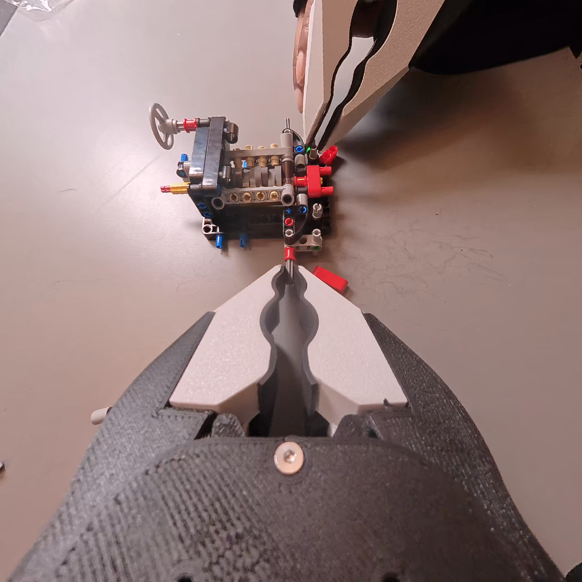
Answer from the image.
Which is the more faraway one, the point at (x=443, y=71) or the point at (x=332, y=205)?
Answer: The point at (x=443, y=71)
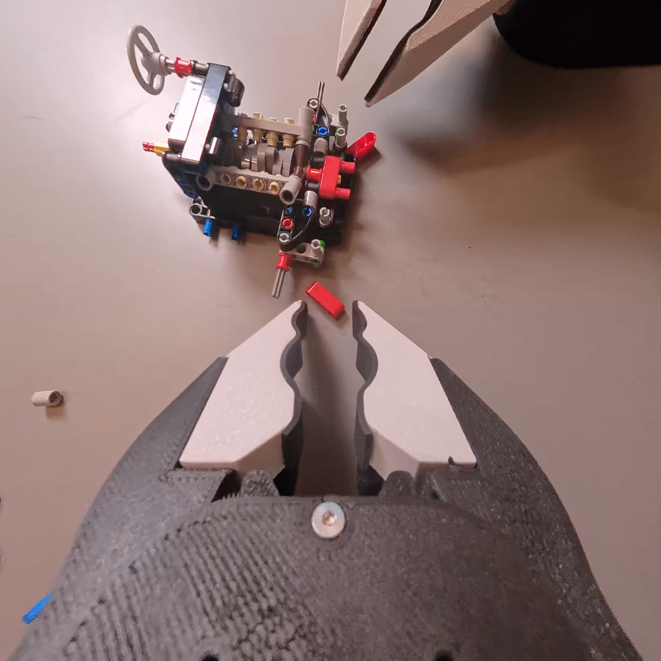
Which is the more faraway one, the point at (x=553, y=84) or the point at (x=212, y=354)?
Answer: The point at (x=553, y=84)
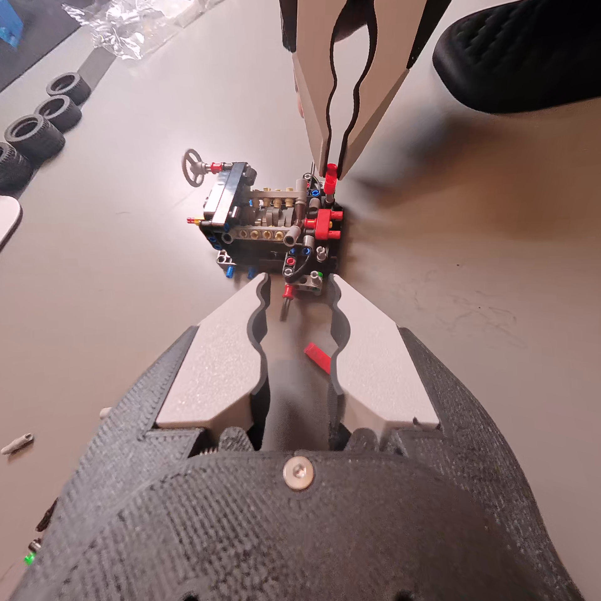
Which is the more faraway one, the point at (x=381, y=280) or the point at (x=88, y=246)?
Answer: The point at (x=88, y=246)
